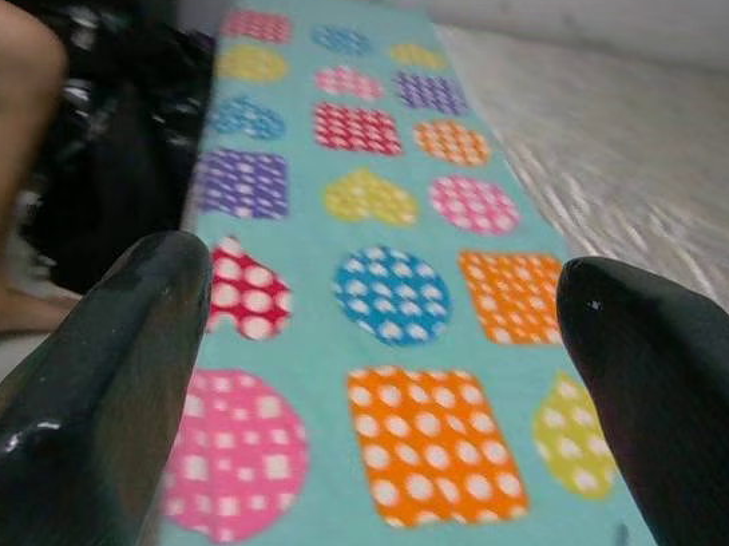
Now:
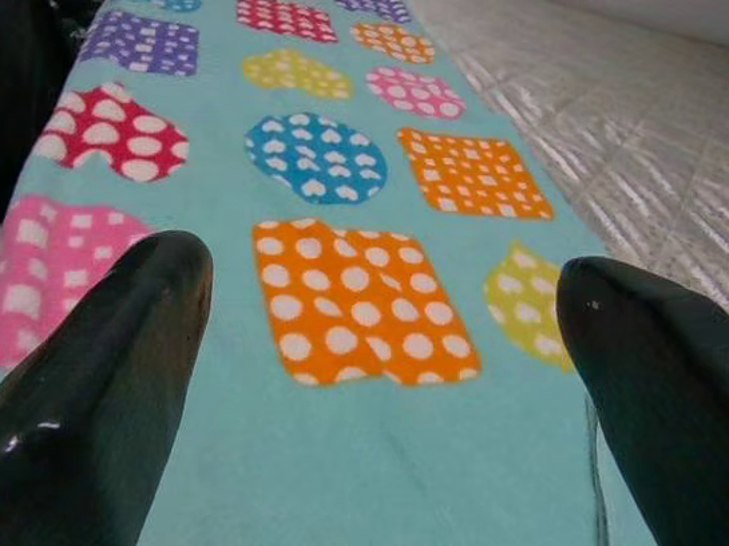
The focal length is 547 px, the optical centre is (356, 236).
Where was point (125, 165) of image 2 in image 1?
[246, 324]
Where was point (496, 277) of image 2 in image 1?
[543, 411]
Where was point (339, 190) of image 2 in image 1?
[411, 330]
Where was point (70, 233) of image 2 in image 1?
[215, 397]
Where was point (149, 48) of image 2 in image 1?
[249, 189]
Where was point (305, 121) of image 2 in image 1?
[380, 255]
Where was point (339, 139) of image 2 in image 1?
[408, 272]
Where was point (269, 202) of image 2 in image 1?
[357, 350]
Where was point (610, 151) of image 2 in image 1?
[654, 250]
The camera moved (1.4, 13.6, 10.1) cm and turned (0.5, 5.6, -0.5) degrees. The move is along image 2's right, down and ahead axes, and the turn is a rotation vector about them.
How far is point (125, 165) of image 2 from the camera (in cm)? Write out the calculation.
Same point in image 1: (246, 324)
Lens distortion: small
Corrected for the turn = (246, 324) rotated by (-0.5, -5.6, 0.5) degrees = (188, 330)
Parallax in y = 330 − 165 = 165 px
Pixels from centre = 330 − 236 = 94 px
Depth = (focal length × move down − pixels from centre × move ahead) ÷ parallax = (547 × 13.6 − 94 × 10.1) ÷ 165 = (7439.2 − 949.4) ÷ 165 = 6489.8 ÷ 165 = 39.3 cm
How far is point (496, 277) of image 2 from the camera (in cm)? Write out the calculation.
Same point in image 1: (543, 411)
Lens distortion: small
Corrected for the turn = (543, 411) rotated by (-0.5, -5.6, 0.5) degrees = (484, 413)
Parallax in y = 413 − 277 = 136 px
Pixels from centre = 413 − 236 = 177 px
Depth = (focal length × move down − pixels from centre × move ahead) ÷ parallax = (547 × 13.6 − 177 × 10.1) ÷ 136 = (7439.2 − 1787.7) ÷ 136 = 5651.5 ÷ 136 = 41.6 cm
